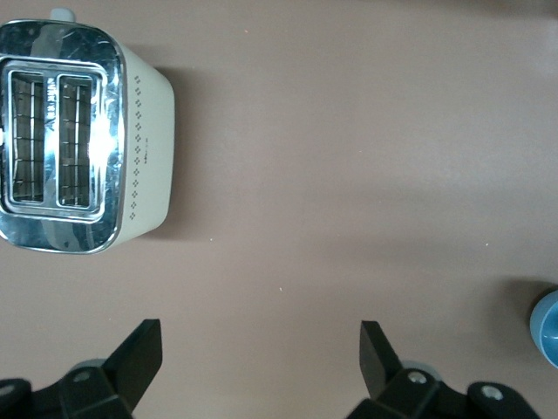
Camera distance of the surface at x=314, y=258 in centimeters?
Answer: About 55.2 centimeters
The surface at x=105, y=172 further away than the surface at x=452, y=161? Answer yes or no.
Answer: No
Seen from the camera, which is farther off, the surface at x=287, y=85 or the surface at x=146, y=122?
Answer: The surface at x=287, y=85
